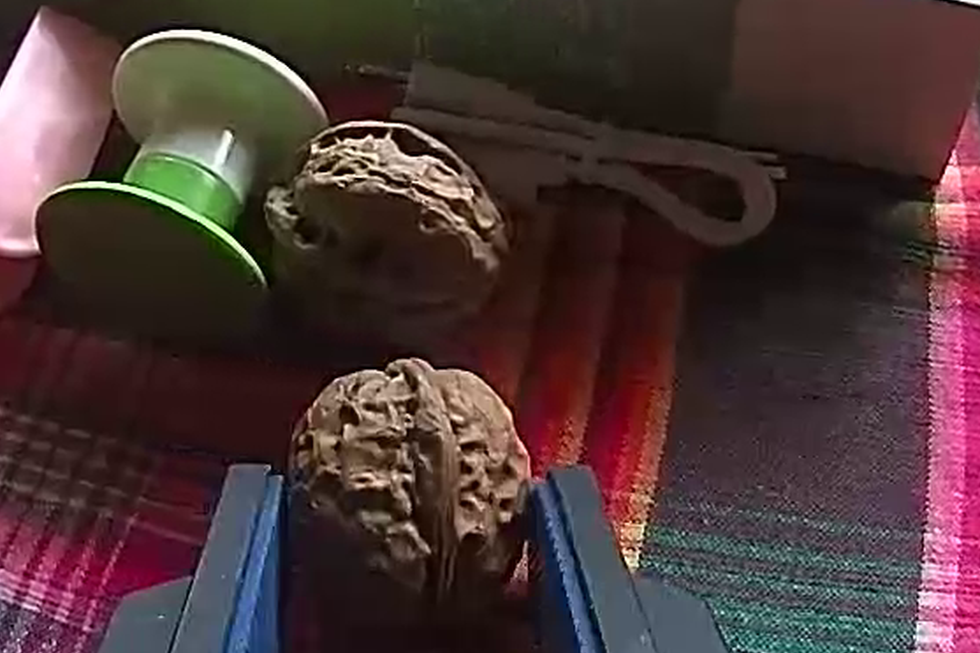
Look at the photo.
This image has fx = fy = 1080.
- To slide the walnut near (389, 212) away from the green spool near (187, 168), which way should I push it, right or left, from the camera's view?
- right
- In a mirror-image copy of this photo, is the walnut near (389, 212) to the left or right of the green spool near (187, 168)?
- left
